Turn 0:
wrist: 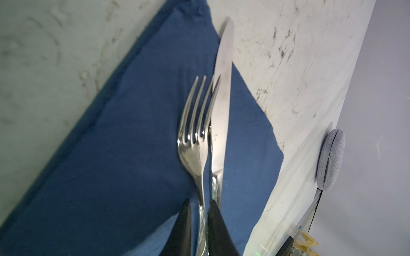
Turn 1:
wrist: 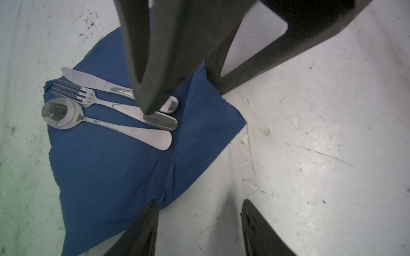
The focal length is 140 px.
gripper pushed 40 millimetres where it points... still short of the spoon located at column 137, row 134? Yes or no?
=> yes
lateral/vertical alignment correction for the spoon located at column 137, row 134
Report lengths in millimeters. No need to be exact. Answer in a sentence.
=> Correction is 61 millimetres to the left and 17 millimetres up.
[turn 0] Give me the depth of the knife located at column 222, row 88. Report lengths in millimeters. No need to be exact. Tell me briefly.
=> 92 millimetres, roughly.
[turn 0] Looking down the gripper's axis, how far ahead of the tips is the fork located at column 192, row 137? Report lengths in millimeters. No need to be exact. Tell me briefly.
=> Roughly 14 millimetres.
